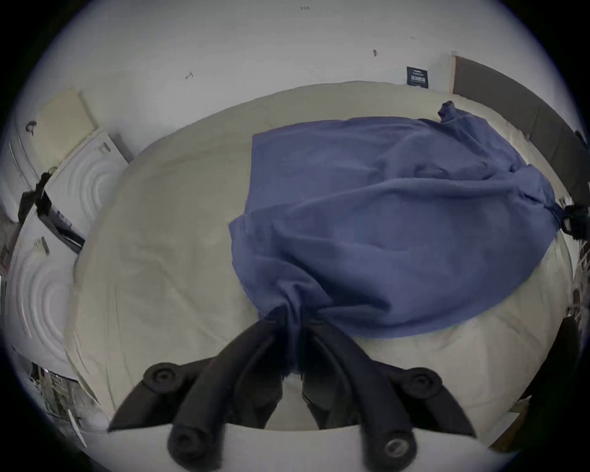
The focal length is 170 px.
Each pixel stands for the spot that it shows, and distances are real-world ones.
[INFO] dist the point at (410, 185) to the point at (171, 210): 35.6 centimetres
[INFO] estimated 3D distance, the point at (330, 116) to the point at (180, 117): 90.5 centimetres
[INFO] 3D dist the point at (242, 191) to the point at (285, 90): 80.3 centimetres
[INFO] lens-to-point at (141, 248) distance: 21.9 centimetres
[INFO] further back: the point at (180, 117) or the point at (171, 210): the point at (180, 117)
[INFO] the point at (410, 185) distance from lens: 18.8 centimetres
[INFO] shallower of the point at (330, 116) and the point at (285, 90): the point at (330, 116)
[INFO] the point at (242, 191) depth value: 22.4 centimetres
